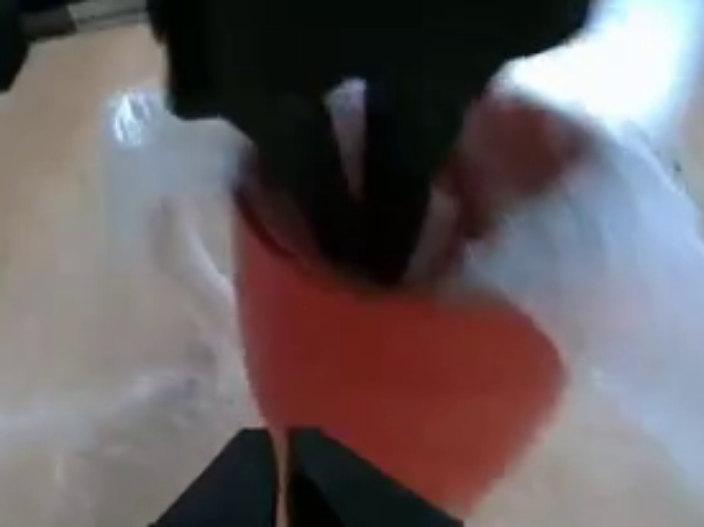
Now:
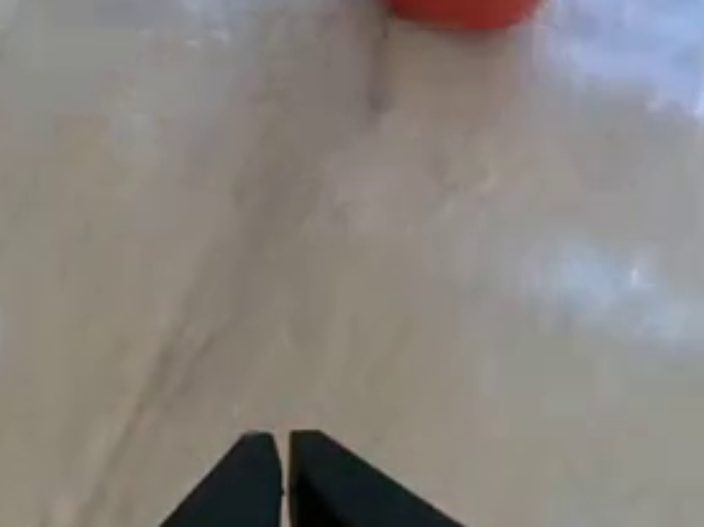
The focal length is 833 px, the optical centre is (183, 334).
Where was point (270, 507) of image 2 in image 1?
on the gripper
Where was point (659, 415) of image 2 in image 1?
out of view
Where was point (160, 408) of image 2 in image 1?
out of view
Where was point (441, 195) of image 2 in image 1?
hidden
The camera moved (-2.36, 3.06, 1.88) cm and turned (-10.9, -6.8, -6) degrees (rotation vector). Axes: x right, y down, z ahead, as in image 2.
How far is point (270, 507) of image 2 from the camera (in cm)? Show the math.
Match in image 1: it moves with the camera, so can't triangulate
Estimated depth ≈ 8.3 cm
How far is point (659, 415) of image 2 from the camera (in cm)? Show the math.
Match in image 1: out of view, so can't triangulate
Estimated depth ≈ 19.9 cm
